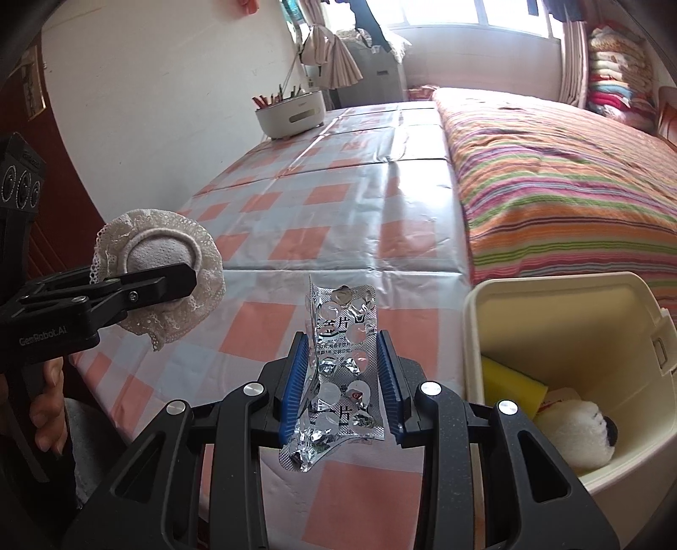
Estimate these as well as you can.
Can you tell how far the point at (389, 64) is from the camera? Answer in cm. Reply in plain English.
Its depth is about 147.5 cm.

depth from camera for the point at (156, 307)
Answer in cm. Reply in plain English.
Depth: 11.9 cm.

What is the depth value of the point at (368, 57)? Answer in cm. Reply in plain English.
That's 144.5 cm.

